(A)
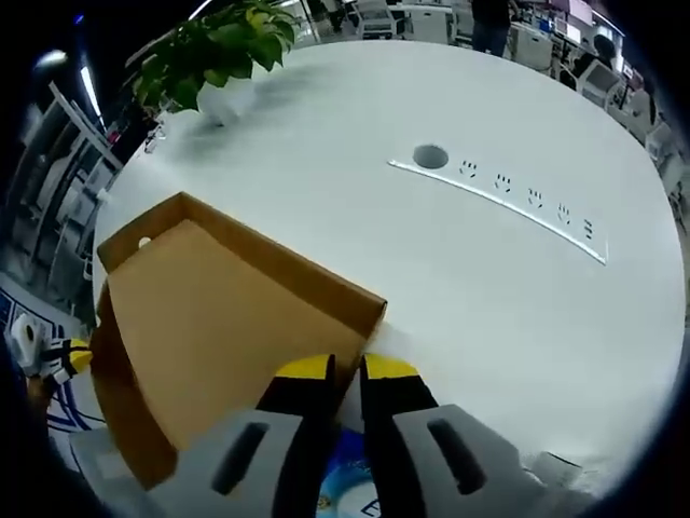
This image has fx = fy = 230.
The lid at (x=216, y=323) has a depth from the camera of 17.0 centimetres.
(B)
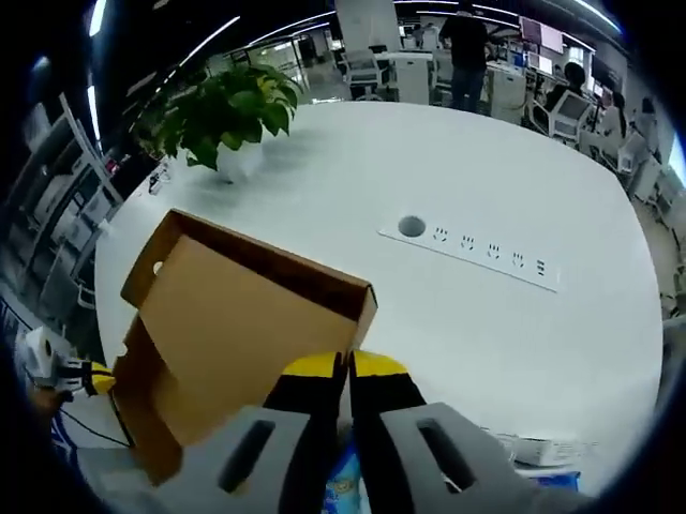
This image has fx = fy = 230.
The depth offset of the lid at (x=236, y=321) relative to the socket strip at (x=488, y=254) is -9.8 centimetres.
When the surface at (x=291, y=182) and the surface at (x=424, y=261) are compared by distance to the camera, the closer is the surface at (x=424, y=261).
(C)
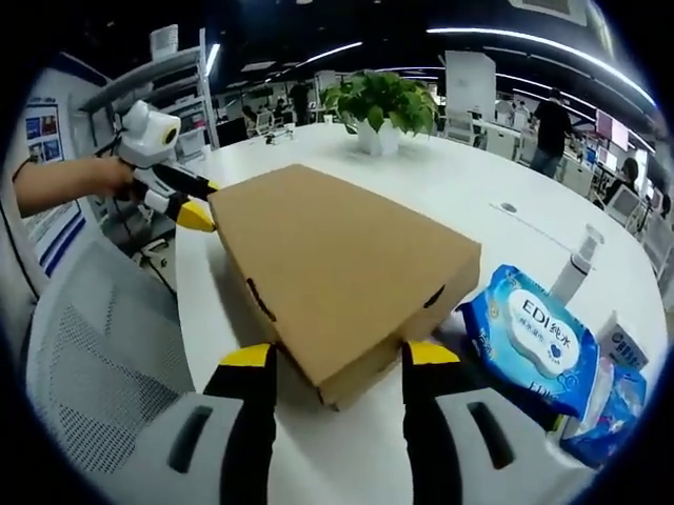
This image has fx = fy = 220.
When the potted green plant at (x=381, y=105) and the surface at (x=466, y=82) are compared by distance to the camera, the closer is the potted green plant at (x=381, y=105).
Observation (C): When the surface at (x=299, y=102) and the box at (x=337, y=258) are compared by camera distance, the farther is the surface at (x=299, y=102).
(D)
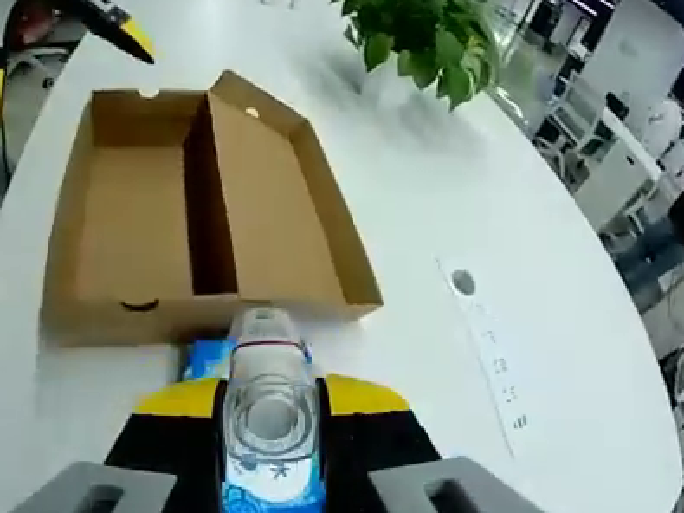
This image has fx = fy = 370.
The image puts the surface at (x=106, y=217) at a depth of 34.5 centimetres.
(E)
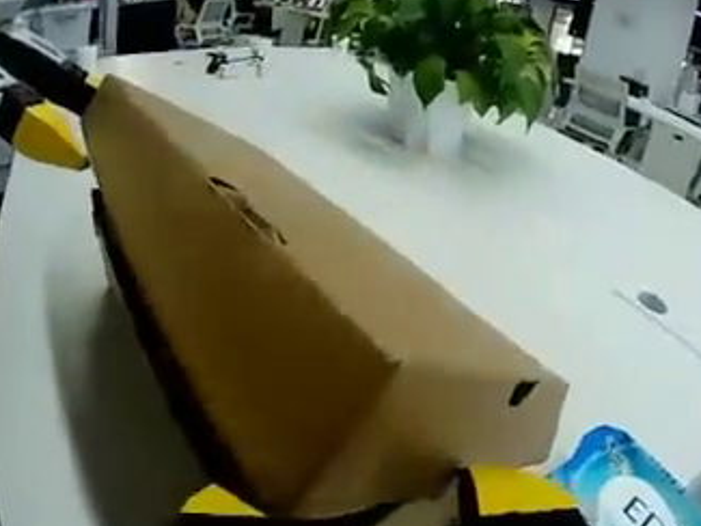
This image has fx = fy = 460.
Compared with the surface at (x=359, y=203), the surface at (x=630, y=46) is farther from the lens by 371.0 centimetres.
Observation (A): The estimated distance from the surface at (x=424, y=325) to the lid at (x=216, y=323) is 17.4 centimetres.
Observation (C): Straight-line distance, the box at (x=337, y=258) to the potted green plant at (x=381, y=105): 59.0 centimetres.
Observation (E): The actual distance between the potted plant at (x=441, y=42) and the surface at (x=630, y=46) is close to 536.1 centimetres.
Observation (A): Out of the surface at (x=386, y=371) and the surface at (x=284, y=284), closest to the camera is the surface at (x=386, y=371).
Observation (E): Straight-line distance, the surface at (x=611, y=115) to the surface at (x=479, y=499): 342.7 centimetres.
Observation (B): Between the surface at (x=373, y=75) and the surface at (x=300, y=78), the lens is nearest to the surface at (x=373, y=75).
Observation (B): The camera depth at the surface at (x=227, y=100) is 33.3 centimetres.
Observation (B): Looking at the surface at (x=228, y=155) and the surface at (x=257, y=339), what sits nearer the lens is the surface at (x=257, y=339).
